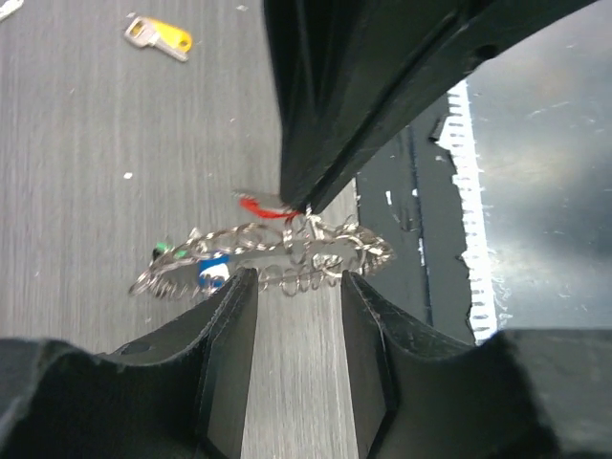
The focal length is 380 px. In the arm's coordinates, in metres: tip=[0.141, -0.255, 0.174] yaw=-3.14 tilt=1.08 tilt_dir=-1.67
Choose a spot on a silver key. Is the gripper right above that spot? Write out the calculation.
Silver key: pixel (141, 33)
Going straight down, the gripper lands at: (263, 290)
Gap right in the image ≈ -0.108 m
Gap up in the image ≈ 0.211 m
Image right, in the arm's axes = (cos(yaw), sin(yaw)) = (cos(-3.14), sin(-3.14)) = (-1.000, -0.002)
Image up, in the arm's axes = (-sin(yaw), cos(yaw)) = (0.002, -1.000)
Move = gap right · image right + gap up · image up = -0.108 · (-1.000, -0.002) + 0.211 · (0.002, -1.000) = (0.108, -0.211) m
Goal = tip + move = (0.141, -0.255) + (0.108, -0.211) = (0.249, -0.466) m
Distance to move = √(0.108² + (-0.211)²) = 0.237 m
Lined up (within 0.02 m)? 0.237 ≥ 0.02, so no
